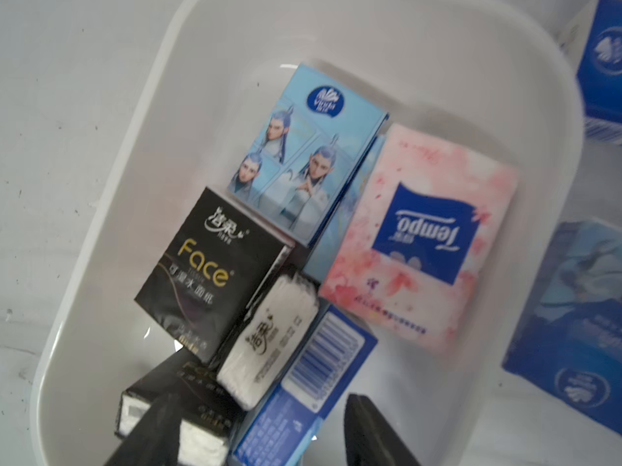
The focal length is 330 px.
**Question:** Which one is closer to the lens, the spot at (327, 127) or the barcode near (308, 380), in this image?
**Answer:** barcode near (308, 380)

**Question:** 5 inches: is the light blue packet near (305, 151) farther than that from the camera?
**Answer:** Yes

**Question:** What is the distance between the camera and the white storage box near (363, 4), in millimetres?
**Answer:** 144

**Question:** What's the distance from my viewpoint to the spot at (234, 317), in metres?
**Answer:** 0.143

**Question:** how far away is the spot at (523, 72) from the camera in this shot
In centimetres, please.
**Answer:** 13.8

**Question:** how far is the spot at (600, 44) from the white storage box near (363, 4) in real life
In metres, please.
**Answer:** 0.111

